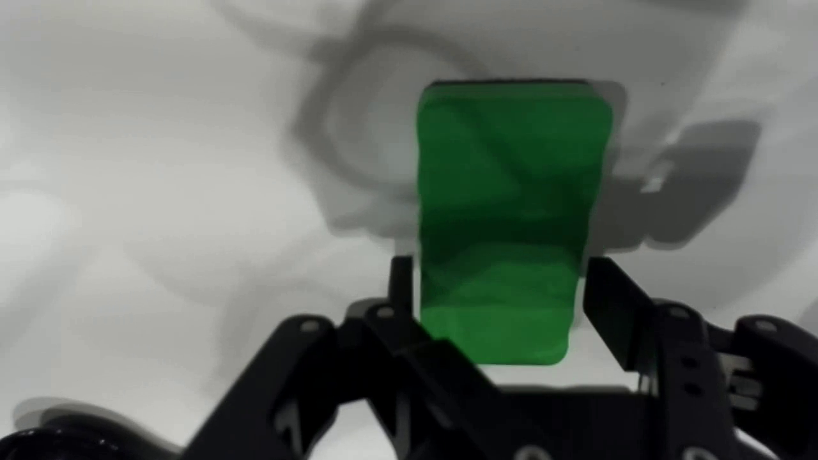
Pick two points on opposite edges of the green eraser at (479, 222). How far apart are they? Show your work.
Actual span: about 5.2 cm
Edges: (420, 222), (588, 222)
Apparent span = 588 - 420 = 168 px
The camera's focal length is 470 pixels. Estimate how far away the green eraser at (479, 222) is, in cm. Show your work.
Depth = focal length * actual span / apparent span = 470 * 5.2 / 168 = 14.5 cm
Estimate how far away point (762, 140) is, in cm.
15.1
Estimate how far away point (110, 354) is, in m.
0.22
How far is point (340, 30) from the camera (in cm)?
14.0
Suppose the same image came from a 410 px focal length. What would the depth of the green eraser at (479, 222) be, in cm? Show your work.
Depth = focal length * actual span / apparent span = 410 * 5.2 / 168 = 12.7 cm
